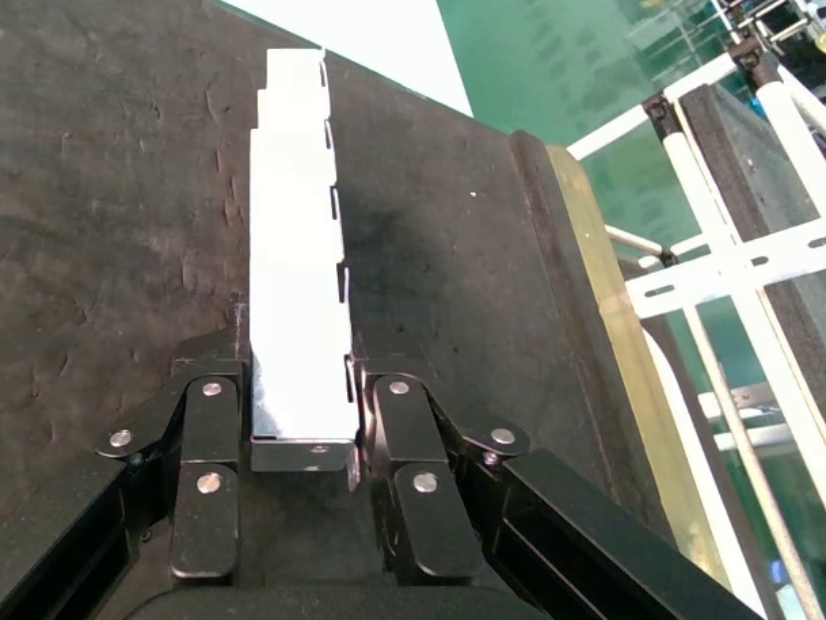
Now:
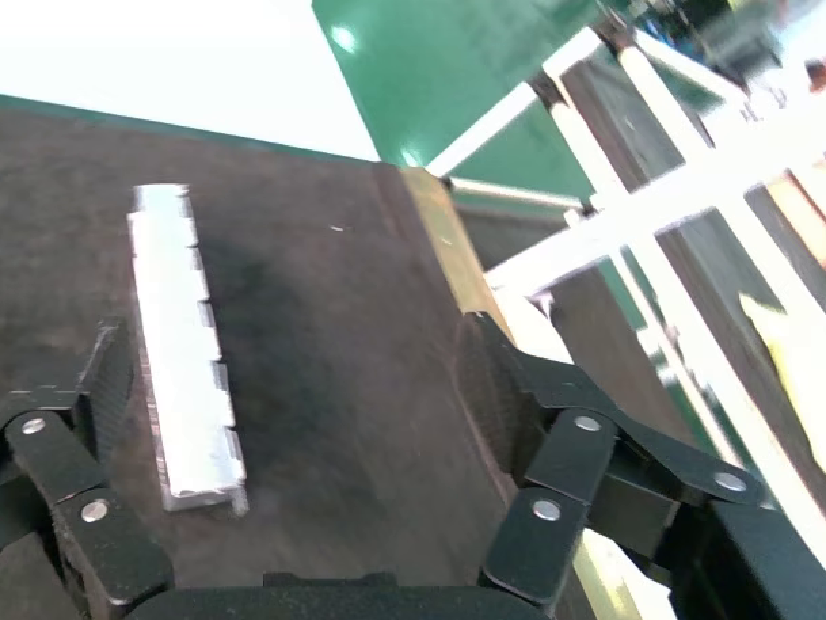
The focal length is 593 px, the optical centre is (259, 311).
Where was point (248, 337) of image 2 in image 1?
[373, 292]
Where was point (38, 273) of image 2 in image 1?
[145, 159]
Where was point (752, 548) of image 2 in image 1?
on the gripper
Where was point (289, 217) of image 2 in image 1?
[426, 168]
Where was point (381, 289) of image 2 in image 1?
[517, 272]
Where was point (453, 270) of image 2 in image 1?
[591, 266]
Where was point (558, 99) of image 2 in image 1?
[673, 124]
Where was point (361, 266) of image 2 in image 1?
[497, 241]
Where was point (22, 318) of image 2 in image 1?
[120, 207]
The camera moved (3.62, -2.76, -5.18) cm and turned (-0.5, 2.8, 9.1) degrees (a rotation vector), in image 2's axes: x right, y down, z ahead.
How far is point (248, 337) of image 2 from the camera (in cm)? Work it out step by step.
Same point in image 1: (373, 292)
Lens distortion: small
Without the rotation = (373, 292) rotated by (0.5, -2.8, -9.1) degrees = (339, 272)
Disparity in x = 339 - 248 = 91 px
Pixels from centre = 339 - 259 = 80 px
Depth = (focal length * move right - pixels from centre * move ahead) / disparity = (593 * 3.62 - 80 * (-5.18)) / 91 = (2146.66 - (-414.4)) / 91 = 2561.06 / 91 = 28.1 cm
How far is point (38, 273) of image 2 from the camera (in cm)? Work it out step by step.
Same point in image 1: (145, 159)
Lens distortion: small
Without the rotation = (145, 159) rotated by (0.5, -2.8, -9.1) degrees = (91, 174)
Disparity in y = 174 - 273 = -99 px
Pixels from centre = 174 - 311 = -137 px
Depth = (focal length * move down - pixels from centre * move ahead) / disparity = (593 * (-2.76) - (-137) * (-5.18)) / (-99) = (-1636.68 - 709.66) / (-99) = -2346.34 / (-99) = 23.7 cm
